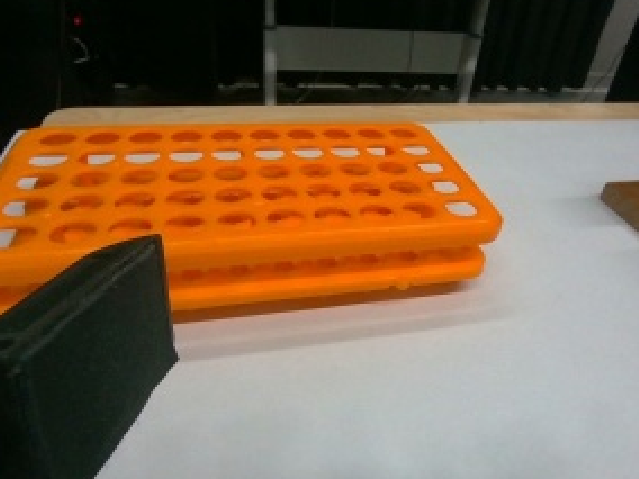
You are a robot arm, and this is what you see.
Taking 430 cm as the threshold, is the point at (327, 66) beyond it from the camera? no
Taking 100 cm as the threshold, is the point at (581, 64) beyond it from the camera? yes
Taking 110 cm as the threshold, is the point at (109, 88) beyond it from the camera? yes
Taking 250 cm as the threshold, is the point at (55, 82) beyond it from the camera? no
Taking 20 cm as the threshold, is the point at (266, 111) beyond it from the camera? yes
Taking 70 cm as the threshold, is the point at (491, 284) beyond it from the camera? no
